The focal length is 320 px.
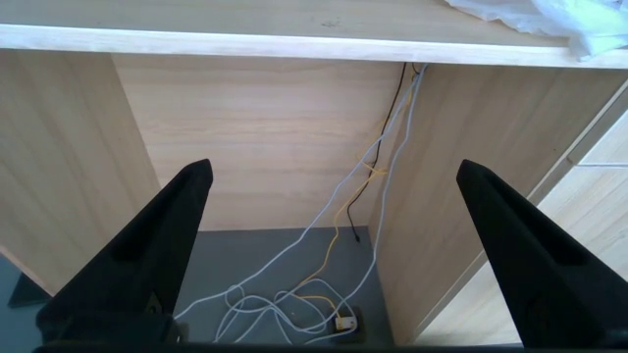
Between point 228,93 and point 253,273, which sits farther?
point 253,273

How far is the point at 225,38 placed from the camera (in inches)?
10.06

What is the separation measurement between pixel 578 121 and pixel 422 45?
0.914ft

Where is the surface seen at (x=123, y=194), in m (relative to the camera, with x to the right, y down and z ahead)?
(-0.459, 0.020, 0.785)

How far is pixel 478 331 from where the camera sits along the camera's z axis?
0.862 m

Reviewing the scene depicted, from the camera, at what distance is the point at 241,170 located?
3.290ft

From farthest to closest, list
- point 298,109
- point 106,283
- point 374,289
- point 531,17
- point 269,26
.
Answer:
point 374,289 → point 298,109 → point 531,17 → point 269,26 → point 106,283

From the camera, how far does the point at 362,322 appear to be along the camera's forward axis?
3.432 feet

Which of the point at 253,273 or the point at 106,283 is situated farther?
the point at 253,273

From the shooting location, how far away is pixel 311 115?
88.5cm

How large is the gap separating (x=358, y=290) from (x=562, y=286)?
1.084m

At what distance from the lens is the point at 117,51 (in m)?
0.256

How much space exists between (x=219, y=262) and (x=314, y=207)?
1.244 ft

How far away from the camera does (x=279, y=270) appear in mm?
1133

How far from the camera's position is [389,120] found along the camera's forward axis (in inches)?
35.41

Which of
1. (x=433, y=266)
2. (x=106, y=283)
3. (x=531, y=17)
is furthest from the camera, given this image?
(x=433, y=266)

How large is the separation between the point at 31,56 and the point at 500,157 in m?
0.765

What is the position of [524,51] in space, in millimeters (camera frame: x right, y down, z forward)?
(182, -118, 285)

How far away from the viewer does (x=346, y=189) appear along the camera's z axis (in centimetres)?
110.1

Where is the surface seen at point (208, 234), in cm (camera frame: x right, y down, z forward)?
(-38.8, 17.8, 120.2)

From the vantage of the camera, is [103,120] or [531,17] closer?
[531,17]

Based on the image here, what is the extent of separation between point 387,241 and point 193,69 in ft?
2.445

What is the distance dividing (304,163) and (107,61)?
554 mm
